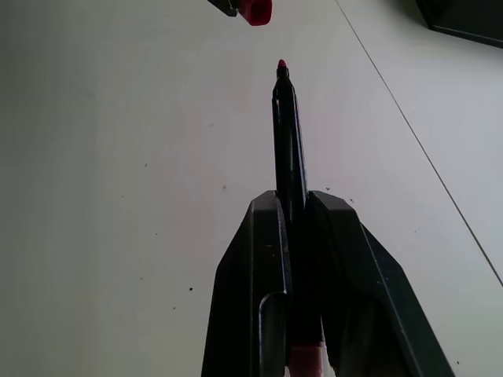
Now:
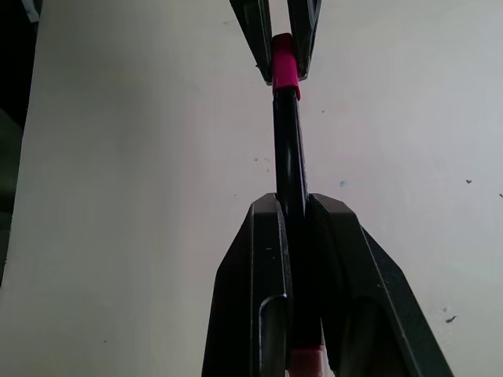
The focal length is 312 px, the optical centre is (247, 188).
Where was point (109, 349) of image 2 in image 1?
out of view
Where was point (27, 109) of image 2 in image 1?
out of view
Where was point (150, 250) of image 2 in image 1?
[14, 250]
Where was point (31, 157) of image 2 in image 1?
out of view
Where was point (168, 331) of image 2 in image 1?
[25, 329]
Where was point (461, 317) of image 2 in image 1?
hidden
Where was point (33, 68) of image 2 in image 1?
out of view
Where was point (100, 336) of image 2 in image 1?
out of view
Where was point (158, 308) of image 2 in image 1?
[16, 307]
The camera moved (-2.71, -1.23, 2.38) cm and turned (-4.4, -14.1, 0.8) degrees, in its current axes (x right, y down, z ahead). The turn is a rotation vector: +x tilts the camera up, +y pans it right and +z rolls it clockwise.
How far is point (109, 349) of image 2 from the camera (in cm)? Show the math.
Same point in image 1: out of view, so can't triangulate
Depth by eye ≈ 14.2 cm
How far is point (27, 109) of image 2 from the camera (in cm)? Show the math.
Same point in image 1: out of view, so can't triangulate
Depth by eye ≈ 20.4 cm
